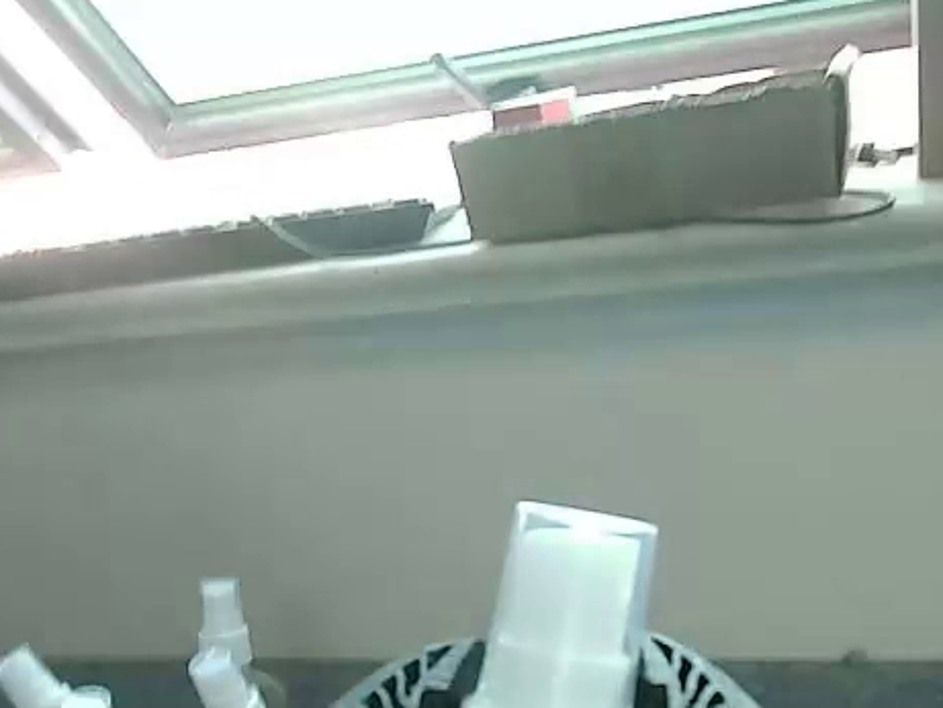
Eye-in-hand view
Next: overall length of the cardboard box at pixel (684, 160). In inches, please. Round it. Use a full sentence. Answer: Based on the photo, the length of the cardboard box at pixel (684, 160) is estimated at 7 in.
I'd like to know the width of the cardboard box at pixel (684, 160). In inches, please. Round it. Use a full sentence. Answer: From the image, the width of the cardboard box at pixel (684, 160) is estimated at 2 in.
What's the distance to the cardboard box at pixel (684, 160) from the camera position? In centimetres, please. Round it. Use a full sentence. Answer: Seen from the camera, the cardboard box at pixel (684, 160) lies at a depth of 42 cm.
